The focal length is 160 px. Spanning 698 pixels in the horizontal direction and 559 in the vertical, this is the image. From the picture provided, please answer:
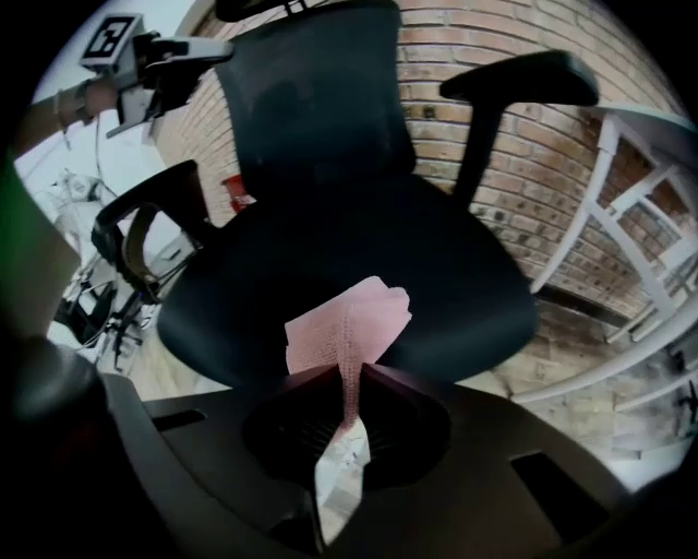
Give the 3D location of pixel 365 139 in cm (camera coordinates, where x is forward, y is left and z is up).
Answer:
(32.9, -3.5, 34.7)

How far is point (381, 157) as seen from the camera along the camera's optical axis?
0.362 meters

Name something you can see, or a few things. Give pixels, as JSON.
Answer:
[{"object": "thin pink woven cloth", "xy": [356, 323]}, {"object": "black padded chair seat", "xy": [304, 257]}]

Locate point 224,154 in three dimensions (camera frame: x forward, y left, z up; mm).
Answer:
(710, 781, 778)

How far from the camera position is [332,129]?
31.6 centimetres

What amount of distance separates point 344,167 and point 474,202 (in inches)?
17.44

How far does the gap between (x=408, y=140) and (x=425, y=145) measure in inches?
5.44

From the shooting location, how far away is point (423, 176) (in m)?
0.470

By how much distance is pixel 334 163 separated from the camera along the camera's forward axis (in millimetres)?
374

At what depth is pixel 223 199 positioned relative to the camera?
3.470ft

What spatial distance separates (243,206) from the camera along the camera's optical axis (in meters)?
0.681

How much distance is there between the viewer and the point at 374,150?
347 millimetres

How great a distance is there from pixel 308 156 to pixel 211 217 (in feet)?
5.754

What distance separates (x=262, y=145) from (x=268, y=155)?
0.102 feet

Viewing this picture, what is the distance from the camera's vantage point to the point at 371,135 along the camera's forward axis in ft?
1.058
